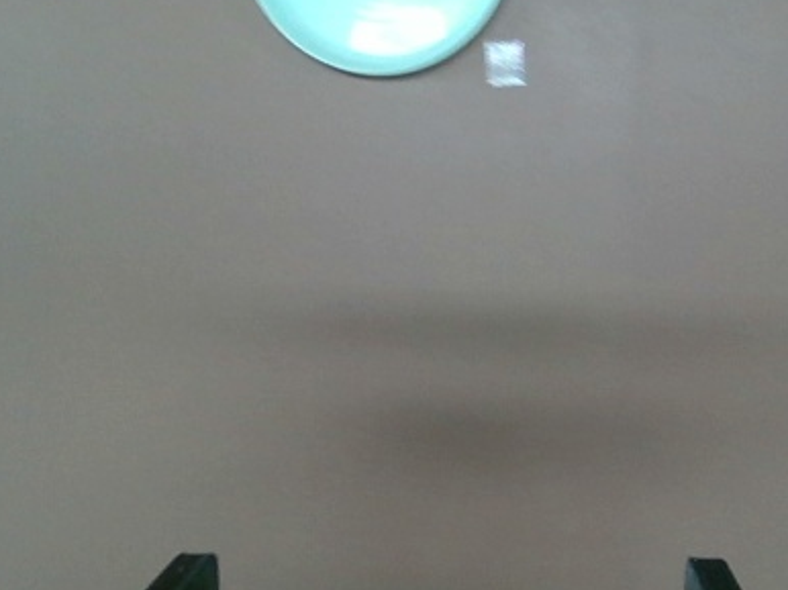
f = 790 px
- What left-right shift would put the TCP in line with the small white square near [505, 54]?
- 10 millimetres right
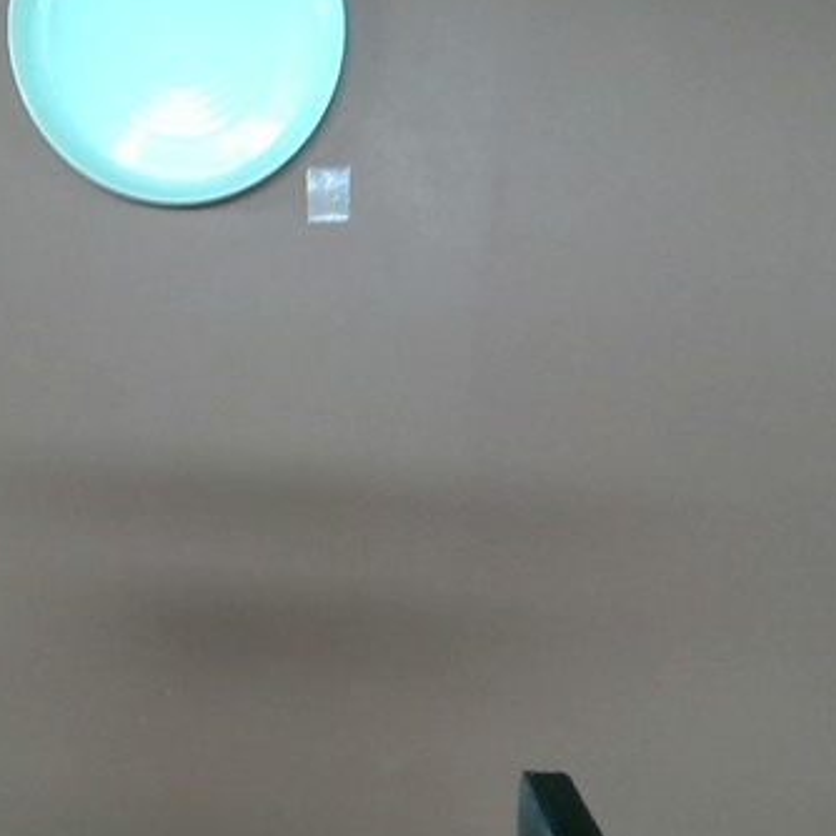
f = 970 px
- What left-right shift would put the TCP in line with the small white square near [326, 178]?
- 26 millimetres right
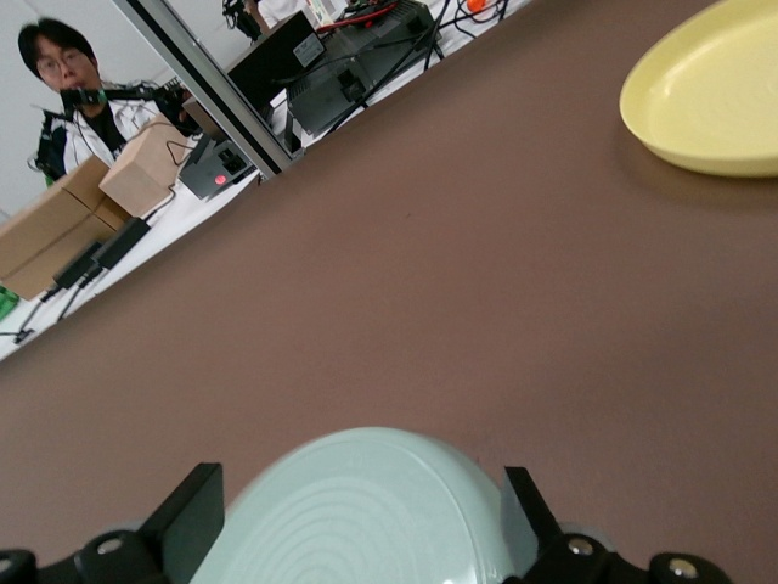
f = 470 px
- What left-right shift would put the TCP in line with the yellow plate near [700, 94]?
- 204 millimetres right
